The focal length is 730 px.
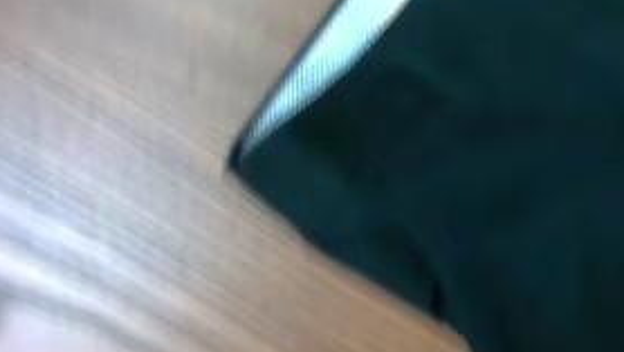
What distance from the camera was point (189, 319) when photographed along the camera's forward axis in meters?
0.348

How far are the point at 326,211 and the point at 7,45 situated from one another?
0.149 metres

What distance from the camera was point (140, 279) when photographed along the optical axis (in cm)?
34.7

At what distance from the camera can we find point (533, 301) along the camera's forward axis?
0.315 m

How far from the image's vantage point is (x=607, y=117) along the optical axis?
0.289m

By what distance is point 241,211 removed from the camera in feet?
1.086

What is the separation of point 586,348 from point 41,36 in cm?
27.1

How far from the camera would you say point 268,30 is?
309 mm

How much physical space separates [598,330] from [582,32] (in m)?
0.134

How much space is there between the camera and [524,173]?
11.87 inches

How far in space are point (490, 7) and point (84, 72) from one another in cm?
17.2

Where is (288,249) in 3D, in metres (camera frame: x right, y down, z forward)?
(-0.009, 0.033, 0.331)

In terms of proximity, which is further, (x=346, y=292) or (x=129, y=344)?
(x=129, y=344)

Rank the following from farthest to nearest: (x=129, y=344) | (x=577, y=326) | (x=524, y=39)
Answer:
(x=129, y=344) → (x=577, y=326) → (x=524, y=39)

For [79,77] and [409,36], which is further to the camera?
[79,77]

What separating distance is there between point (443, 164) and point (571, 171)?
0.180 ft

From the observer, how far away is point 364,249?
323mm

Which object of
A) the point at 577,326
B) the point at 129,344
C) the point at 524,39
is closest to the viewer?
the point at 524,39

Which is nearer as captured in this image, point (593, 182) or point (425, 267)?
point (593, 182)

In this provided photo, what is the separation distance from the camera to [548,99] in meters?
0.292

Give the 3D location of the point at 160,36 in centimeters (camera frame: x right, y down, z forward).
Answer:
(-6.0, -5.8, 31.9)

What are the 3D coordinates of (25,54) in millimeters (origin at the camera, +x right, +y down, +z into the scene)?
(-116, -51, 331)

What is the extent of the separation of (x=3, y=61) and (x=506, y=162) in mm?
215
